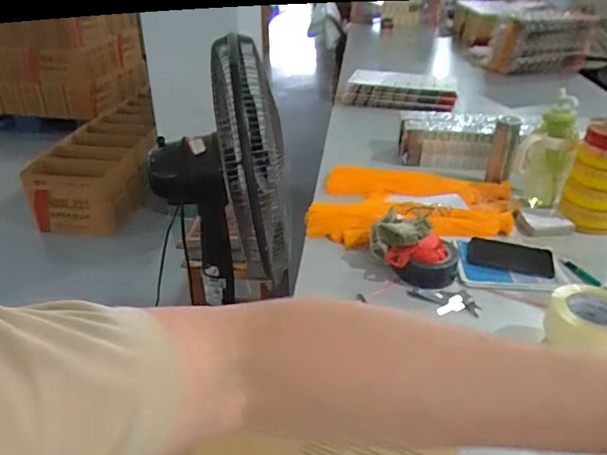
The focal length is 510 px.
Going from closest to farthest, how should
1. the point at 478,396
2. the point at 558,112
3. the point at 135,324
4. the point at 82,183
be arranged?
the point at 135,324, the point at 478,396, the point at 558,112, the point at 82,183

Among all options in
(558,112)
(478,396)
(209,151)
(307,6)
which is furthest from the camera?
(307,6)

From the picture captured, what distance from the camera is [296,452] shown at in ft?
1.829

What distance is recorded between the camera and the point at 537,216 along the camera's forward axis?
1.098 meters

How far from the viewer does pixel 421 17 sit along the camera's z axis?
8.277 ft

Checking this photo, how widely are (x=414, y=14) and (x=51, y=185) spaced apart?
185.0cm

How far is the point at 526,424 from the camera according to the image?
0.263 m

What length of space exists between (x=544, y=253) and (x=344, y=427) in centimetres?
85.8

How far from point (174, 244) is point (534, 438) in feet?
3.651

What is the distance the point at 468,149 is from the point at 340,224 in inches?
18.14

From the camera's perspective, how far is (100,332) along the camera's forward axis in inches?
8.67

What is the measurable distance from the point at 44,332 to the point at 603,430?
26.8cm

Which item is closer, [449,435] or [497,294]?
[449,435]

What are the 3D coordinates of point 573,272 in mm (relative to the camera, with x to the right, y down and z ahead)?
(524, 87, 980)

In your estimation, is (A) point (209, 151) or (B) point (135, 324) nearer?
(B) point (135, 324)

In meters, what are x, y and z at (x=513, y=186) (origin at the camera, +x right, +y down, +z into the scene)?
(0.495, -0.096, 1.188)

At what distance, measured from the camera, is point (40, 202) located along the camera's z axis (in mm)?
2262

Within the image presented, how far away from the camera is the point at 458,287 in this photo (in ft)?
3.056

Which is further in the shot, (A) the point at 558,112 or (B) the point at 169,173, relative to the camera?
(A) the point at 558,112

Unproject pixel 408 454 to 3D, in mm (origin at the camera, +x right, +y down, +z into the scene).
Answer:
(120, 258, 575)

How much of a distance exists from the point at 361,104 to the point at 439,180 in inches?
18.40

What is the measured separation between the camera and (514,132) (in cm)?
114.8

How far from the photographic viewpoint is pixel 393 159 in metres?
1.443
